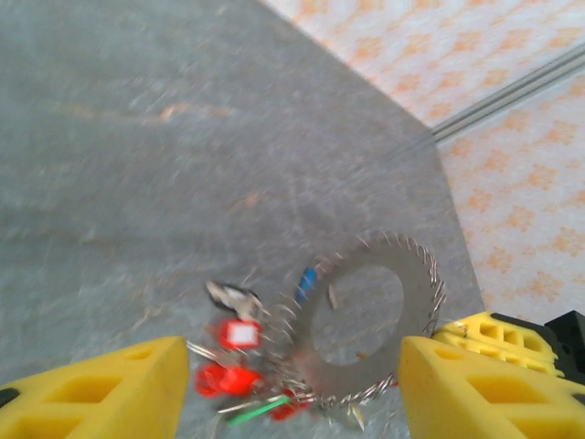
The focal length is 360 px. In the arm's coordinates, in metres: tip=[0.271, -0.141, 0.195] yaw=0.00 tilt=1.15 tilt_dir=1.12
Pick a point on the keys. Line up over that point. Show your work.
Keys: pixel (239, 333)
Going straight down, the gripper lands at: (79, 392)
Error right in the image ≈ 0.104 m
Error up in the image ≈ 0.048 m
Image right, in the arm's axes = (cos(yaw), sin(yaw)) = (cos(0.00), sin(0.00)) = (1.000, 0.000)
Image up, in the arm's axes = (-sin(yaw), cos(yaw)) = (0.000, 1.000)
Move = error right · image right + error up · image up = 0.104 · (1.000, 0.000) + 0.048 · (0.000, 1.000) = (0.104, 0.048) m
Target = tip + move = (0.271, -0.141) + (0.104, 0.048) = (0.375, -0.093) m
Distance to move = √(0.104² + 0.048²) = 0.115 m
Already lined up (within 0.02 m)? 0.115 ≥ 0.02, so no
